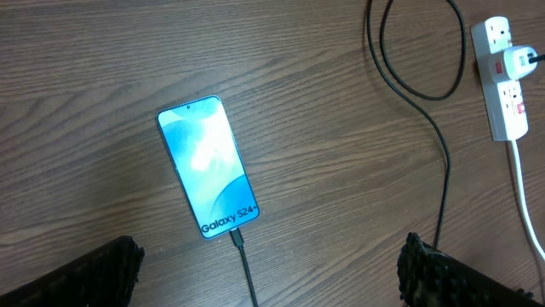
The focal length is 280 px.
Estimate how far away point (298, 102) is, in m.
0.368
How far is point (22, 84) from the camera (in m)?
0.273
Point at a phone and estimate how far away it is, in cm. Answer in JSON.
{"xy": [193, 123], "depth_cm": 31.7}
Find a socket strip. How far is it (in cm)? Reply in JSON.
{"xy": [490, 32], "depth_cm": 44.4}
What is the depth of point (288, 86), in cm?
36.3
